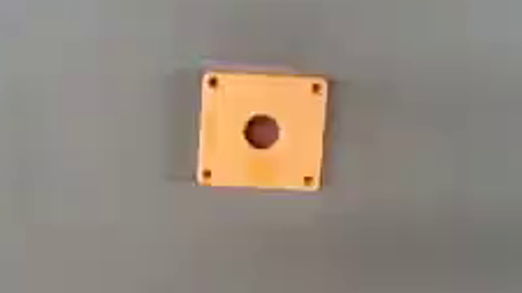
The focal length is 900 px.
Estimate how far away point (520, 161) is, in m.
0.601
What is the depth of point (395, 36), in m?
0.585
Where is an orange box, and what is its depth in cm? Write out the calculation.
Position in the image: (258, 117)
Endpoints: (199, 127), (324, 134)
Size in pixels = √((324 - 199)² + (134 - 127)²) = 125 px
Physical size ≈ 7.8 cm
Distance from the camera = focal length × physical size / size in pixels = 900 × 7.8 / 125 = 56.2 cm
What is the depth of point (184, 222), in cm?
60.9
